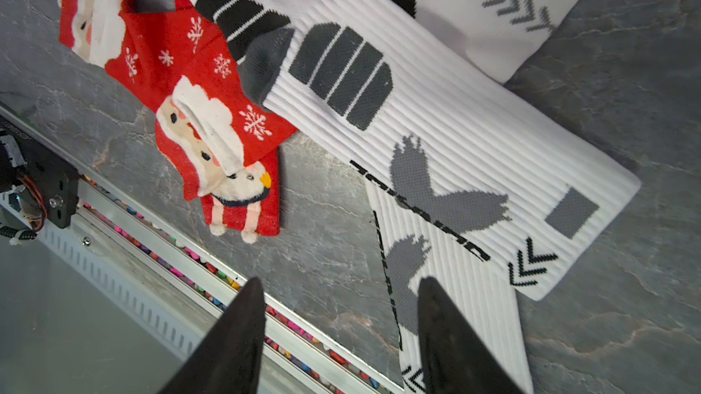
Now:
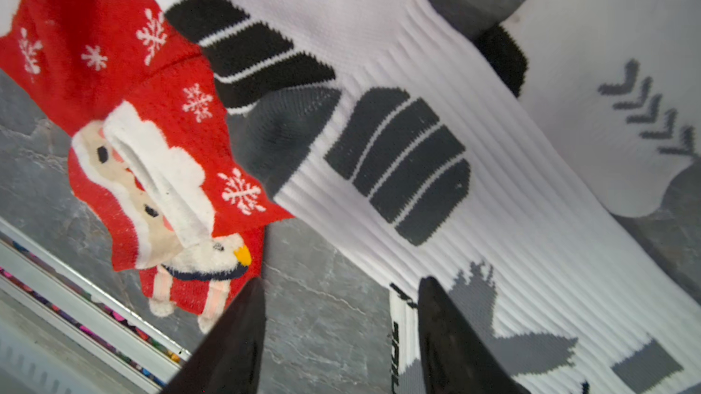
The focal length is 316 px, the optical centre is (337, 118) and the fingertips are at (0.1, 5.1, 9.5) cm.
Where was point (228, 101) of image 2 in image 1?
[236, 55]
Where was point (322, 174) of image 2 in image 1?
[290, 83]
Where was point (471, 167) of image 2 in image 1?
[390, 67]
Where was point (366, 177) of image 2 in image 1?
[322, 86]
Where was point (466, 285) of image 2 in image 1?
[402, 154]
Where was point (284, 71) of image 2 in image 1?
[261, 25]
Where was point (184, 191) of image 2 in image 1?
[221, 131]
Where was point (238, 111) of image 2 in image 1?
[242, 60]
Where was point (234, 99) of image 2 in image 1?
[238, 51]
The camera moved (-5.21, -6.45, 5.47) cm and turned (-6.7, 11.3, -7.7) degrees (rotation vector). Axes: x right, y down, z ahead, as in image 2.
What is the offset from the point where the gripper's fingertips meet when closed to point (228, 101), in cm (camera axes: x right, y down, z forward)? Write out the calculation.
In image 1: (236, 55)
Lens distortion: small
With the camera's turn undone = (236, 55) rotated by (6.7, -11.3, 7.7) degrees = (170, -11)
Parallax in y = -11 - 101 = -112 px
Pixels from centre = -11 - 118 = -129 px
Depth = (focal length * move down - pixels from centre * move ahead) / parallax = (316 * (-6.45) - (-129) * 5.47) / (-112) = (-2038.2 - (-705.63)) / (-112) = -1332.57 / (-112) = 11.9 cm
Right of the camera = (x - centre x) * depth / focal length = (228 - 337) * 11.9 / 316 = -4.1 cm
Down from the camera = (y - centre y) * depth / focal length = (101 - 118) * 11.9 / 316 = -0.6 cm
Offset = (right, down, depth) - fingertips = (-4.1, -0.6, 11.9) - (0.1, 5.1, 9.5) = (-4.2, -5.7, 2.4) cm
Would the fingertips close on that exact spot? no
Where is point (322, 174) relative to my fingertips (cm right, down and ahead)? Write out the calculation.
In image 1: (290, 83)
Lens distortion: small
With the camera's turn undone = (290, 83) rotated by (6.7, -11.3, 7.7) degrees = (230, 31)
Parallax in y = 31 - 174 = -143 px
Pixels from centre = 31 - 118 = -87 px
Depth = (focal length * move down - pixels from centre * move ahead) / parallax = (316 * (-6.45) - (-87) * 5.47) / (-143) = (-2038.2 - (-475.89)) / (-143) = -1562.31 / (-143) = 10.9 cm
Right of the camera = (x - centre x) * depth / focal length = (322 - 337) * 10.9 / 316 = -0.5 cm
Down from the camera = (y - centre y) * depth / focal length = (174 - 118) * 10.9 / 316 = 1.9 cm
Offset = (right, down, depth) - fingertips = (-0.5, 1.9, 10.9) - (0.1, 5.1, 9.5) = (-0.6, -3.2, 1.4) cm
Would the fingertips close on that exact spot? no
